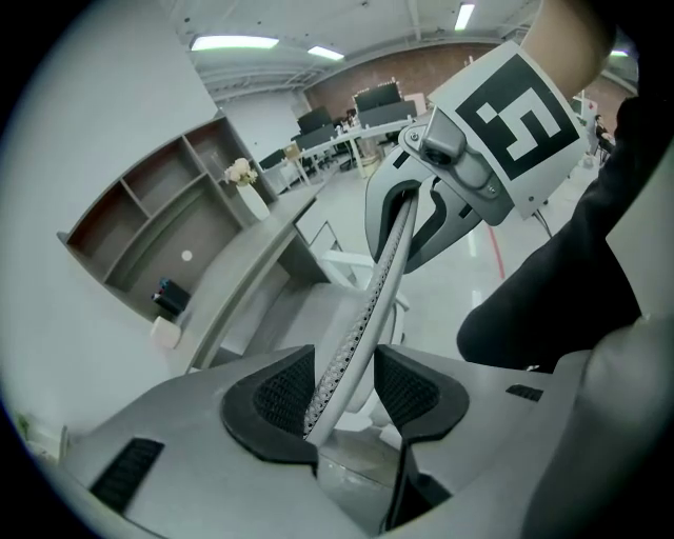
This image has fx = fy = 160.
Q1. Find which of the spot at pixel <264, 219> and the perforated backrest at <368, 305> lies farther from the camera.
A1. spot at pixel <264, 219>

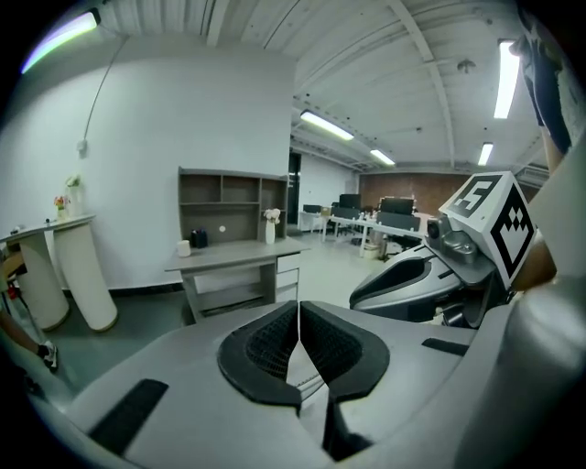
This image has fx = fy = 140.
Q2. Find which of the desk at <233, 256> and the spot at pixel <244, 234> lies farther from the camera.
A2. spot at pixel <244, 234>

